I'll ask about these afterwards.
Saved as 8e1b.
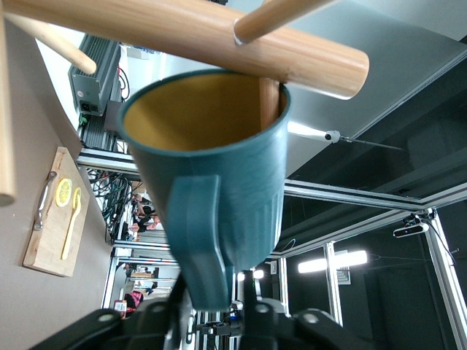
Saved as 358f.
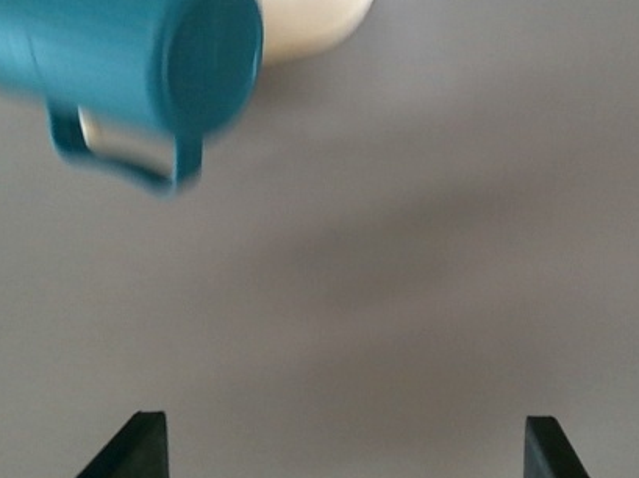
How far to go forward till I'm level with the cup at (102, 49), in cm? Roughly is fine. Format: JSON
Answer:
{"value_cm": 8}
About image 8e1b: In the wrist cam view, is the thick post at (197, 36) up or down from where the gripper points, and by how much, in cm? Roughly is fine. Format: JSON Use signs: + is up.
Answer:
{"up_cm": 12}
